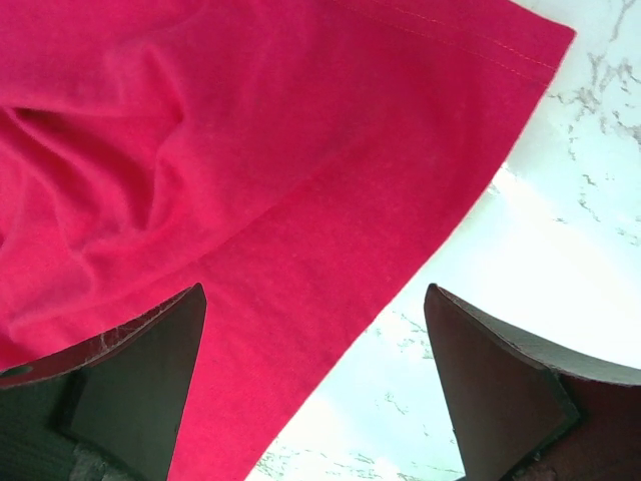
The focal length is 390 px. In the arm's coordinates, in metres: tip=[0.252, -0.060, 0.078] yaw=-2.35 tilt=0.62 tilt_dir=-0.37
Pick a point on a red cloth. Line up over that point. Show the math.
Red cloth: pixel (278, 154)
Going straight down, the gripper lands at: (347, 245)
Offset right in the image ~ -0.035 m
Offset up in the image ~ 0.047 m
Image right, in the arm's axes = (cos(yaw), sin(yaw)) = (cos(-2.35), sin(-2.35)) = (-0.703, -0.711)
Image up, in the arm's axes = (-sin(yaw), cos(yaw)) = (0.711, -0.703)
Move = offset right * image right + offset up * image up = -0.035 * (-0.703, -0.711) + 0.047 * (0.711, -0.703) = (0.058, -0.008) m
Target = tip + move = (0.252, -0.060) + (0.058, -0.008) = (0.310, -0.068) m
Length of the move = sqrt(0.058**2 + (-0.008)**2) = 0.059 m
Already lined up (within 0.02 m)? 0.059 >= 0.02, so no
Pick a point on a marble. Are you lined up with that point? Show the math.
Marble: pixel (544, 255)
Going straight down, the gripper lands at: (347, 245)
Offset right in the image ~ 0.095 m
Offset up in the image ~ 0.002 m
Image right, in the arm's axes = (cos(yaw), sin(yaw)) = (cos(-2.35), sin(-2.35)) = (-0.703, -0.711)
Image up, in the arm's axes = (-sin(yaw), cos(yaw)) = (0.711, -0.703)
Move = offset right * image right + offset up * image up = 0.095 * (-0.703, -0.711) + 0.002 * (0.711, -0.703) = (-0.065, -0.069) m
Target = tip + move = (0.252, -0.060) + (-0.065, -0.069) = (0.187, -0.129) m
Length of the move = sqrt((-0.065)**2 + (-0.069)**2) = 0.095 m
Lined up (within 0.02 m)? 0.095 >= 0.02, so no
